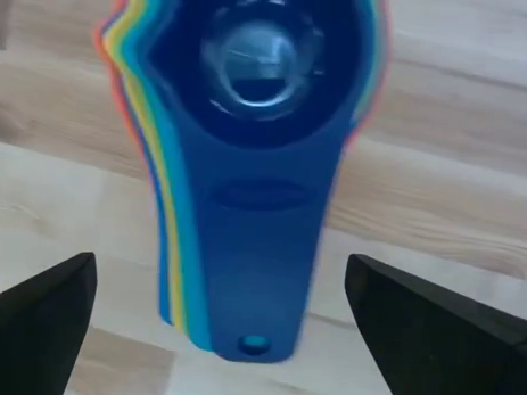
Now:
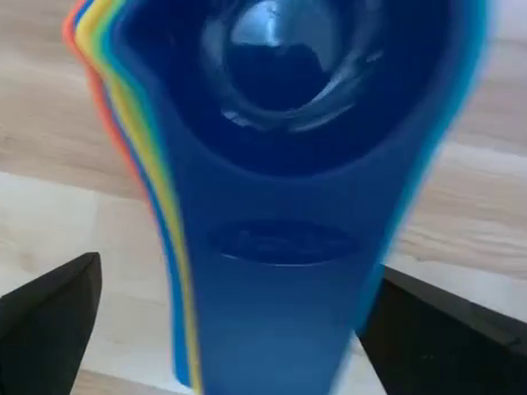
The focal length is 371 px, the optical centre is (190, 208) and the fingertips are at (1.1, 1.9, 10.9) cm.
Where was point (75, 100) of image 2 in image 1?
[90, 93]
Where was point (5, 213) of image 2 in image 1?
[25, 184]
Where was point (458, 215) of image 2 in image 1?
[393, 203]
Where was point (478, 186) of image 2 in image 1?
[407, 179]
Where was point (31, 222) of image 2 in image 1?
[47, 193]
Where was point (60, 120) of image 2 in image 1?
[77, 108]
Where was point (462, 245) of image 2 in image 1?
[400, 229]
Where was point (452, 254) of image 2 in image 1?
[393, 236]
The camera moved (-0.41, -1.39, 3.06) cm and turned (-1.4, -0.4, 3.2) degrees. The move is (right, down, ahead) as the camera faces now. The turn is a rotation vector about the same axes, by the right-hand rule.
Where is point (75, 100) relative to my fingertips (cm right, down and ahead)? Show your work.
In image 1: (90, 93)
Lens distortion: small
Corrected for the turn = (90, 93) rotated by (1.4, 0.4, -3.2) degrees = (85, 89)
Parallax in y = 89 - 100 = -11 px
Pixels from centre = 89 - 208 = -119 px
Depth = (focal length * move down - pixels from centre * move ahead) / parallax = (371 * (-1.39) - (-119) * 3.06) / (-11) = (-515.69 - (-364.14)) / (-11) = -151.55 / (-11) = 13.8 cm
Right of the camera = (x - centre x) * depth / focal length = (75 - 190) * 13.8 / 371 = -4.3 cm
Down from the camera = (y - centre y) * depth / focal length = (100 - 208) * 13.8 / 371 = -4.0 cm
Offset = (right, down, depth) - fingertips = (-4.3, -4.0, 13.8) - (1.1, 1.9, 10.9) = (-5.4, -5.9, 2.9) cm
Would the fingertips close on that exact spot? no
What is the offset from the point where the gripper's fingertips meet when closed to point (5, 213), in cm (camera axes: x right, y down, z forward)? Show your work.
In image 1: (25, 184)
Lens distortion: small
Corrected for the turn = (25, 184) rotated by (1.4, 0.4, -3.2) degrees = (27, 184)
Parallax in y = 184 - 213 = -29 px
Pixels from centre = 184 - 208 = -24 px
Depth = (focal length * move down - pixels from centre * move ahead) / parallax = (371 * (-1.39) - (-24) * 3.06) / (-29) = (-515.69 - (-73.44)) / (-29) = -442.25 / (-29) = 15.2 cm
Right of the camera = (x - centre x) * depth / focal length = (5 - 190) * 15.2 / 371 = -7.6 cm
Down from the camera = (y - centre y) * depth / focal length = (213 - 208) * 15.2 / 371 = 0.2 cm
Offset = (right, down, depth) - fingertips = (-7.6, 0.2, 15.2) - (1.1, 1.9, 10.9) = (-8.7, -1.7, 4.3) cm
Would the fingertips close on that exact spot? no
